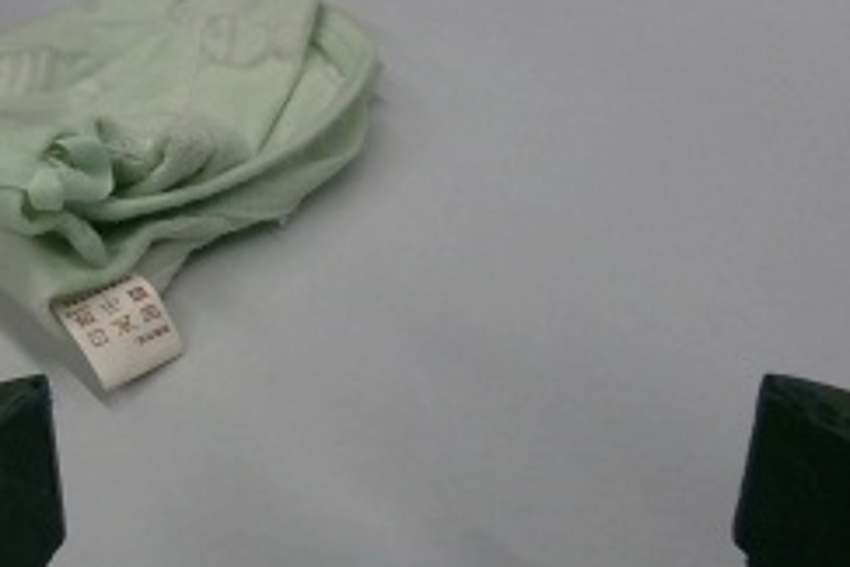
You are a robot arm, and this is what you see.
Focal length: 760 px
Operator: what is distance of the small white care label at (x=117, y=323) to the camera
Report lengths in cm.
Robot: 15.8
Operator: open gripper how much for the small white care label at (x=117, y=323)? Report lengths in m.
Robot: 0.019
